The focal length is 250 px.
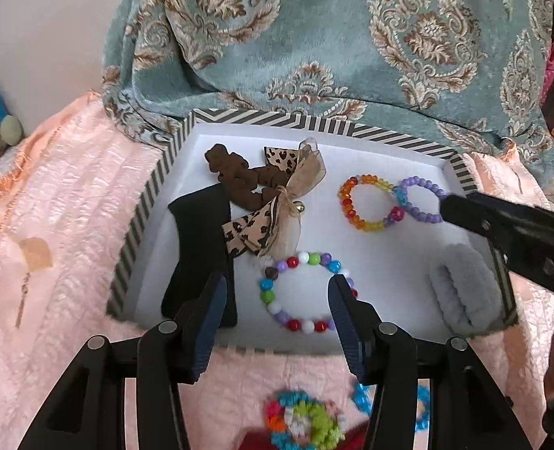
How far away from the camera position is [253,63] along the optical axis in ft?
0.931

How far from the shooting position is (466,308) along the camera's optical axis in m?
0.151

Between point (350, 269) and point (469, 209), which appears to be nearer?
point (469, 209)

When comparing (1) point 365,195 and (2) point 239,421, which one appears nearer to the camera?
(2) point 239,421

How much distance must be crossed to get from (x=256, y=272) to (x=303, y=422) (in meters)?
0.115

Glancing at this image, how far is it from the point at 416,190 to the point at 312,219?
13.5 centimetres

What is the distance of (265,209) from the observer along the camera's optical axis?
0.199 m

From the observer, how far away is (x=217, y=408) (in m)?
0.129

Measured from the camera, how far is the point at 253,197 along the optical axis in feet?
0.690

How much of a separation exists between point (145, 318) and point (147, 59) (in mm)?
296

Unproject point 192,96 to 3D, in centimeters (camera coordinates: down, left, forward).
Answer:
(-17.3, 11.4, 29.5)

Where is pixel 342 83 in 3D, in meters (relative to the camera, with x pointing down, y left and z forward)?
(-0.187, -0.087, 0.287)

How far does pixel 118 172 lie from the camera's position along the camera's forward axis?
0.232 metres

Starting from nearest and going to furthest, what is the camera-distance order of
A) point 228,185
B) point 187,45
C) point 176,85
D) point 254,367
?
1. point 254,367
2. point 228,185
3. point 187,45
4. point 176,85

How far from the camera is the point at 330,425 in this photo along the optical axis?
12.3cm

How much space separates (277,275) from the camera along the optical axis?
184 millimetres

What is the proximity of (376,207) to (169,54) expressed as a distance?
0.311 metres
